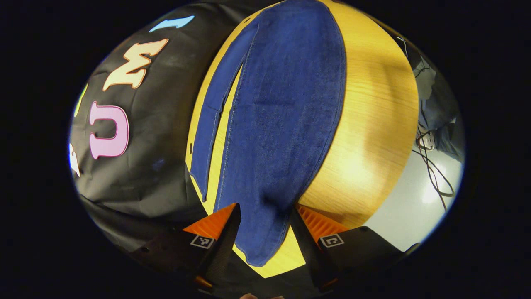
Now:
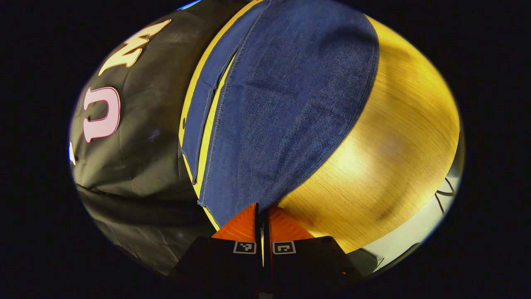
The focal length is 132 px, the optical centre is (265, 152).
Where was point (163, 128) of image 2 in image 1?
[169, 156]
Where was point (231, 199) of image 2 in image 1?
[243, 207]
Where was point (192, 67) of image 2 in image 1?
[195, 94]
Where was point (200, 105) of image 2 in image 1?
[208, 128]
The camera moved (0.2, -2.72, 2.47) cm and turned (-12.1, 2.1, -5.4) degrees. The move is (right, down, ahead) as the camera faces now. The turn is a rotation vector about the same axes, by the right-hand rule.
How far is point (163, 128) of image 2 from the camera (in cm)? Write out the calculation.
In image 1: (169, 156)
Lens distortion: too large to triangulate
Estimated depth ≈ 52.8 cm
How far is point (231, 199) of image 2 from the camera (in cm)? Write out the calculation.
In image 1: (243, 207)
Lens distortion: too large to triangulate
Estimated depth ≈ 19.0 cm
